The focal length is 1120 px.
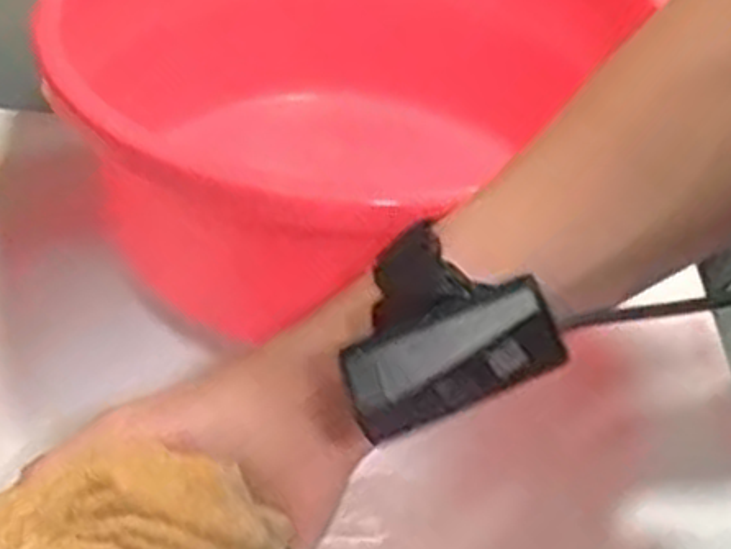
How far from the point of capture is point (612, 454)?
20.73 inches

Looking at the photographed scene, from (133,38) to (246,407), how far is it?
26.3cm

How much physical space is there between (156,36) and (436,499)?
29.2 cm

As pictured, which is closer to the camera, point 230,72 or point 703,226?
point 703,226

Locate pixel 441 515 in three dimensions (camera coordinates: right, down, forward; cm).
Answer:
(3.8, 12.4, 58.8)

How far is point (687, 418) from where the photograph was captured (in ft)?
1.715

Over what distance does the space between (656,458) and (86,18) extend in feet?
1.143

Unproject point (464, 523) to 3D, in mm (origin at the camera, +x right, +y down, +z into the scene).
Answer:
(48, 126, 576)

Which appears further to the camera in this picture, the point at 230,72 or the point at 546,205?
the point at 230,72

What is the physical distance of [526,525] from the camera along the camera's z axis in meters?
0.547

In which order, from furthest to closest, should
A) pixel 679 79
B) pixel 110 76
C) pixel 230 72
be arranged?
pixel 230 72 → pixel 110 76 → pixel 679 79

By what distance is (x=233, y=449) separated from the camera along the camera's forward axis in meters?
0.431

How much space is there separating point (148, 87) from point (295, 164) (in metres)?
0.105

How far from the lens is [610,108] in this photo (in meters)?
0.396

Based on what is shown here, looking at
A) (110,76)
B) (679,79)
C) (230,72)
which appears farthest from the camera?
(230,72)

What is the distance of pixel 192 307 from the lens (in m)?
0.535

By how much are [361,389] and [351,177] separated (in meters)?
0.330

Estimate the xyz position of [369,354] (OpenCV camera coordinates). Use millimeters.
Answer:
(1, 27, 385)

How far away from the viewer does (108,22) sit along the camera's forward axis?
591 millimetres

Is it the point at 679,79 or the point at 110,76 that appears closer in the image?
the point at 679,79

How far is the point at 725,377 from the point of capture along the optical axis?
0.535 m

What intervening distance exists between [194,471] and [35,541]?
6.3cm

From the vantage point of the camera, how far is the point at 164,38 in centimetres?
62.4
